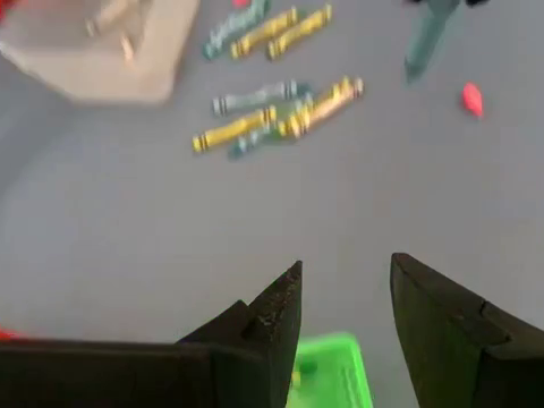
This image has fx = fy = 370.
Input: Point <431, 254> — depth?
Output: It's about 10.5 inches away.
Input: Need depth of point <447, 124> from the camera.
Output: I'd say 12.0 inches.
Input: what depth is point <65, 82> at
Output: Maybe 13.2 inches.
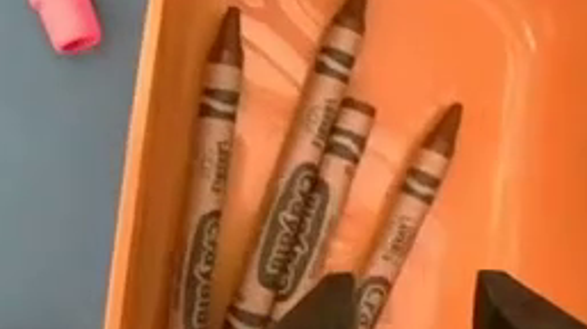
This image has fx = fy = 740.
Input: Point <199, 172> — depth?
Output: It's about 6.3 inches away.
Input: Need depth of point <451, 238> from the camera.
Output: I'd say 6.8 inches.
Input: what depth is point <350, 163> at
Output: Maybe 6.4 inches.
